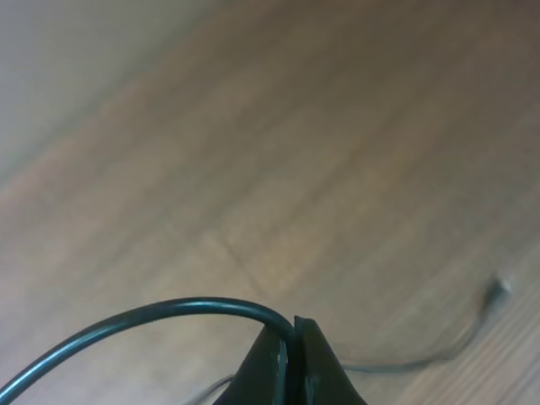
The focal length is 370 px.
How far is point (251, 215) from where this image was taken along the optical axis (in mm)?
358

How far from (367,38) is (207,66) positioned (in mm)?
208

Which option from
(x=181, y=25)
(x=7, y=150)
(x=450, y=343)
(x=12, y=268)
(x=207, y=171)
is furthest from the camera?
(x=181, y=25)

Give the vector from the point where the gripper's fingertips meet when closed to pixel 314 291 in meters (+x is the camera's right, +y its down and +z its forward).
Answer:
(0.031, 0.040, 0.207)

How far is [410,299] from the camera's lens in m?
0.275

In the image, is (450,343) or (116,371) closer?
(450,343)

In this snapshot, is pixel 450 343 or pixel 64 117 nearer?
pixel 450 343

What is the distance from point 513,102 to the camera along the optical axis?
0.322 meters

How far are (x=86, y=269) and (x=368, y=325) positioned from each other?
0.293 m

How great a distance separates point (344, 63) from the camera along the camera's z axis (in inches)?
16.21

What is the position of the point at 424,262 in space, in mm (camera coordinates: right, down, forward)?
(124, 48, 283)

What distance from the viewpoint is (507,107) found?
321mm

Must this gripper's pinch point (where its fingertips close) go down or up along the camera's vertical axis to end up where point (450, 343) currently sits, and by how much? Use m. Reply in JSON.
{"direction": "down", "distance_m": 0.066}

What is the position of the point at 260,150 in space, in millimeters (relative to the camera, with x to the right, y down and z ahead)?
(-9, -56, 392)

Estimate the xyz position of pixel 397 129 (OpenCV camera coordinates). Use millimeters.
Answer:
(125, -71, 349)

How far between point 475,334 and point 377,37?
33.1 centimetres

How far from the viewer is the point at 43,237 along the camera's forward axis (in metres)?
0.435

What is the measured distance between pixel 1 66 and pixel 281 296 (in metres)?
0.415

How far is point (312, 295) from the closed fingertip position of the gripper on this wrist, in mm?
214

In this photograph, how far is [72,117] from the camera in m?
0.514

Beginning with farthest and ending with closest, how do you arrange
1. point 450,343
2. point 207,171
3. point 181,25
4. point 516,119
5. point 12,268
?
point 181,25 → point 12,268 → point 207,171 → point 516,119 → point 450,343

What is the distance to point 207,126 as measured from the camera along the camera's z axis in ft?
1.425

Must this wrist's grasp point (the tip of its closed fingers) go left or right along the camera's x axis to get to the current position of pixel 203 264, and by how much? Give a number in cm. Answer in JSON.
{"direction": "left", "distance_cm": 6.8}

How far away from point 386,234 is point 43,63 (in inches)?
17.69

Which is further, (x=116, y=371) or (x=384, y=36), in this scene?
(x=384, y=36)

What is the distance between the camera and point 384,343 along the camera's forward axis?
267 mm

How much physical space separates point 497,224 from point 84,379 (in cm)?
37.8
